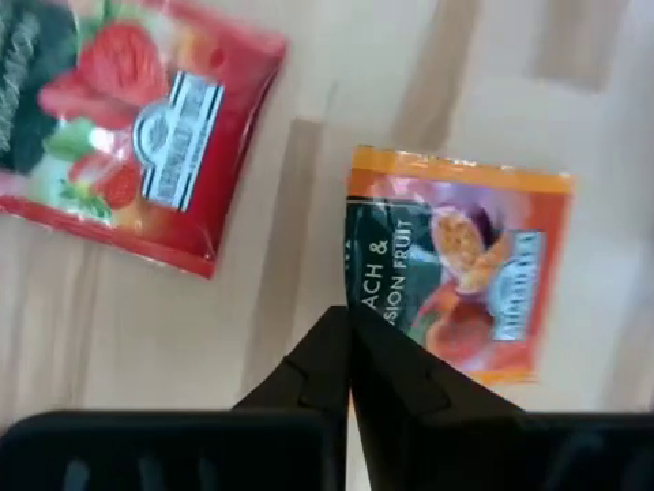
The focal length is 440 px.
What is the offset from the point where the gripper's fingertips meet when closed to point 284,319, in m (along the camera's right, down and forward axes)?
(-0.018, 0.002, 0.019)

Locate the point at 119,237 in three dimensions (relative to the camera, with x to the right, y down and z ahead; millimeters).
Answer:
(-54, -2, 113)

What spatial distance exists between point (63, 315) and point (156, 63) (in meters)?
0.07

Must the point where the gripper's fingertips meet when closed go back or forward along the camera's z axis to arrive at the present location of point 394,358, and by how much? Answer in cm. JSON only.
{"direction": "back", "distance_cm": 3.3}

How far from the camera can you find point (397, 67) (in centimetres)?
12.0

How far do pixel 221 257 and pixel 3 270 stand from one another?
5.7cm

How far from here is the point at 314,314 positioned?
0.426 ft

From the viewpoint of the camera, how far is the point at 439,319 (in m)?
0.13

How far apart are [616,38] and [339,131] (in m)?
0.09

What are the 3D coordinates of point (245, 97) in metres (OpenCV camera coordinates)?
(-0.021, -0.038, 0.112)

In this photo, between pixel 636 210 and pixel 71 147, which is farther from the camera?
pixel 636 210

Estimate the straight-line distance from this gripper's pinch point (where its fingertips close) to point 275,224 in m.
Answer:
0.04

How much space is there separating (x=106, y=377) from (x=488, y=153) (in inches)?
5.00

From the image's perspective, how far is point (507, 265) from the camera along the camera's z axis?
13.2 cm

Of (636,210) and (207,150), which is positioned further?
(636,210)

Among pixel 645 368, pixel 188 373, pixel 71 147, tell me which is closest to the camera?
pixel 71 147

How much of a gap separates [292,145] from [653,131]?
110mm

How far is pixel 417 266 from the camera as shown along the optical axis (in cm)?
12.4

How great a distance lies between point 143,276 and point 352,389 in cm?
6.6

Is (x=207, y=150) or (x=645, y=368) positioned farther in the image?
(x=645, y=368)

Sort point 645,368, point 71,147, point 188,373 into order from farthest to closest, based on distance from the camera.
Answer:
point 645,368 → point 188,373 → point 71,147

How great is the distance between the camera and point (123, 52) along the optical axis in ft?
0.34

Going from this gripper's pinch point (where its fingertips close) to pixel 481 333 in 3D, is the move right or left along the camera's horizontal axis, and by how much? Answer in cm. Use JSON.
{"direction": "right", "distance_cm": 4.1}

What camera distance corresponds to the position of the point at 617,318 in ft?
0.49

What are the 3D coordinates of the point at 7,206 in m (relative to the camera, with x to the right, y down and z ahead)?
(-0.081, -0.010, 0.107)

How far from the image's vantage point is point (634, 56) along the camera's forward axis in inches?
5.16

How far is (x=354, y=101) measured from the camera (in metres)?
0.12
